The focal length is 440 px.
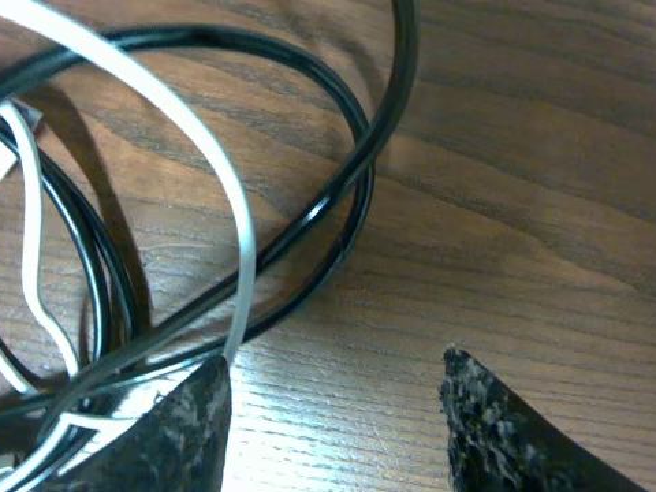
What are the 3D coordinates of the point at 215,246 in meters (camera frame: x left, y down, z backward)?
(0.033, 0.000, -0.131)

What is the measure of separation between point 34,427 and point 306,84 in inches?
5.05

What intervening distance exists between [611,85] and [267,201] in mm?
113

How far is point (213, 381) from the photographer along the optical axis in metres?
0.08

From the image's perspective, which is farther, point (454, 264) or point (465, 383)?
point (454, 264)

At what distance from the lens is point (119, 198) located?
0.424ft

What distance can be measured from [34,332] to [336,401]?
9.1 centimetres

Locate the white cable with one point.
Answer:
[241,211]

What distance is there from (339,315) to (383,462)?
47mm

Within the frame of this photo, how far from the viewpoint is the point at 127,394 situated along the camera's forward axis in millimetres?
129

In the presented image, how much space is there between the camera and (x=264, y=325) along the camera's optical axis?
0.13 meters

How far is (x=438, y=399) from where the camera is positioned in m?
0.14

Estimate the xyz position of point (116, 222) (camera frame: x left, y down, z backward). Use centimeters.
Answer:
(6.2, -0.7, -12.9)

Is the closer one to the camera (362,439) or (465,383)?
(465,383)

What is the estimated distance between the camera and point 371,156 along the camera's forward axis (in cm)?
13.1

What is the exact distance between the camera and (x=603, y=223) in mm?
137

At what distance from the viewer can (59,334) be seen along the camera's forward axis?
0.13m
